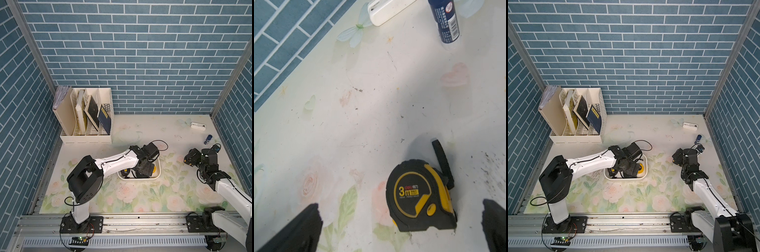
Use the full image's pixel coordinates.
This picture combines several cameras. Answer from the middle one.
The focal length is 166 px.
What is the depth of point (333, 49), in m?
0.386
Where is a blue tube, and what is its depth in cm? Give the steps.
Pixel: (441, 4)
Opposite edges: (430, 6), (453, 0)
Apparent span = sqrt((453 - 430)^2 + (6 - 0)^2) = 24 px
Real span ≈ 2.5 cm
Distance from the camera = focal length * real span / apparent span = 166 * 2.5 / 24 = 17.3 cm
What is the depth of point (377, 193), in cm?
21.9
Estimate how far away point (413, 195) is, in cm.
16.2
